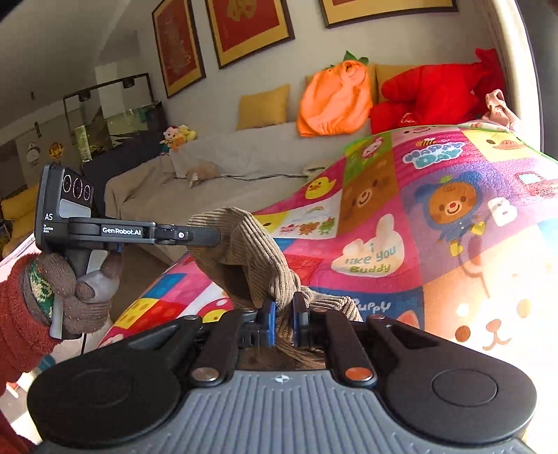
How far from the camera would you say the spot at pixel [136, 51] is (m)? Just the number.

2.15

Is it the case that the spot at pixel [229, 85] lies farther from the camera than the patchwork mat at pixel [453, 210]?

Yes

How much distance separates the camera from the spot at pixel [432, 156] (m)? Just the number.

0.45

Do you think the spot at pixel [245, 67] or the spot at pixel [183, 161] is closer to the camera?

spot at pixel [245, 67]

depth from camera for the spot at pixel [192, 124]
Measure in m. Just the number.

2.08

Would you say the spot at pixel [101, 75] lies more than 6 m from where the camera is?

No

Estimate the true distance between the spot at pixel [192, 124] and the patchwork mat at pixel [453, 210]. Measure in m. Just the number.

2.27

